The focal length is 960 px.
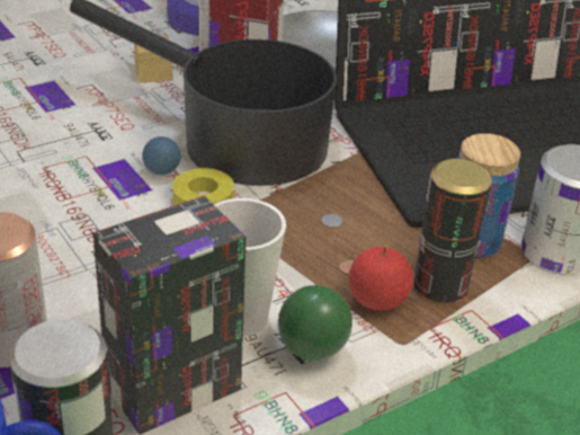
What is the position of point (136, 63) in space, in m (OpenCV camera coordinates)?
(-0.196, -0.197, 1.230)

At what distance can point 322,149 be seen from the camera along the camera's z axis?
107.8 cm

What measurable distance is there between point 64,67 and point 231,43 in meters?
0.26

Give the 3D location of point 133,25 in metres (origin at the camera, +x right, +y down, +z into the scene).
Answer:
(-0.181, -0.222, 1.112)

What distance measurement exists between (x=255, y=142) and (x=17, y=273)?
13.30 inches

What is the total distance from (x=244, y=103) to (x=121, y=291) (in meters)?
0.52

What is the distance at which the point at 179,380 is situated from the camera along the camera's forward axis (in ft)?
2.48

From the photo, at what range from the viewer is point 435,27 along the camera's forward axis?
1.16 m

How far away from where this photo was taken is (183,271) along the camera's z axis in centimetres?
69.5

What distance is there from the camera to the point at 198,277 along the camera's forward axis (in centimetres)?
70.8

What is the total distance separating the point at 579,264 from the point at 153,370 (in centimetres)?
44.7

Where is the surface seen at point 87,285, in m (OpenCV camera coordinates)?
(-0.191, 0.064, 0.908)

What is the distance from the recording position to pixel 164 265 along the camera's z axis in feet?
2.24

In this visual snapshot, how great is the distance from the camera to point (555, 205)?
35.99 inches

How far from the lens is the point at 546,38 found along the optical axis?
1218mm

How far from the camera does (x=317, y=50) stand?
1319mm

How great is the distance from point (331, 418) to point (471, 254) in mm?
205
